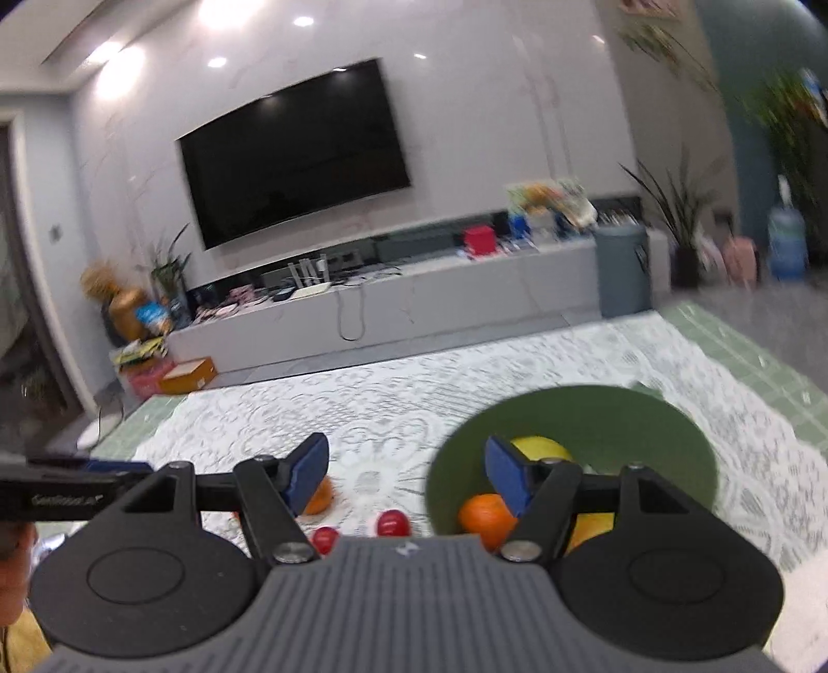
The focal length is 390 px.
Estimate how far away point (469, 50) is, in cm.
151.5
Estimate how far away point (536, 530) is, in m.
0.064
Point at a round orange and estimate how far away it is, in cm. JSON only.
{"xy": [323, 503], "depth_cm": 34.3}
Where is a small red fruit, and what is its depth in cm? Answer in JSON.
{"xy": [392, 524], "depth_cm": 28.9}
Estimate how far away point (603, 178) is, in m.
1.710
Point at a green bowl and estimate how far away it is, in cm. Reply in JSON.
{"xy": [608, 428], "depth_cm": 29.1}
